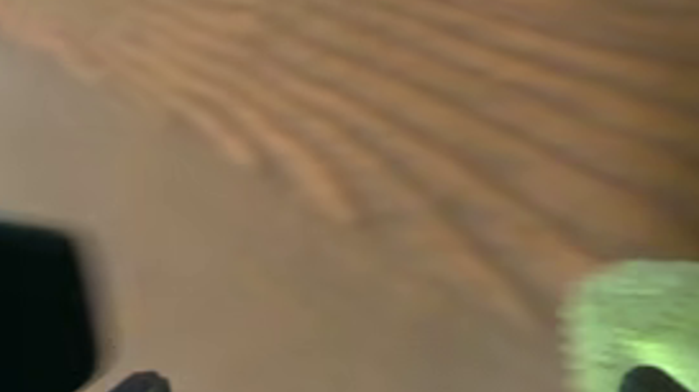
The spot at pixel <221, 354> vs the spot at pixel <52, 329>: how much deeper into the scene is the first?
200 mm
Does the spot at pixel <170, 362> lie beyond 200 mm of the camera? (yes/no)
Yes
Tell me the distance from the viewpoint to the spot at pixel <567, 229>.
197 mm
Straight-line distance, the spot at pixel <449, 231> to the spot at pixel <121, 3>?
284 mm
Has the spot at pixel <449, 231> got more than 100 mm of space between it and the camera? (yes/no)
Yes
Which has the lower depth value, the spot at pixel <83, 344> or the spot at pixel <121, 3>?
The spot at pixel <83, 344>
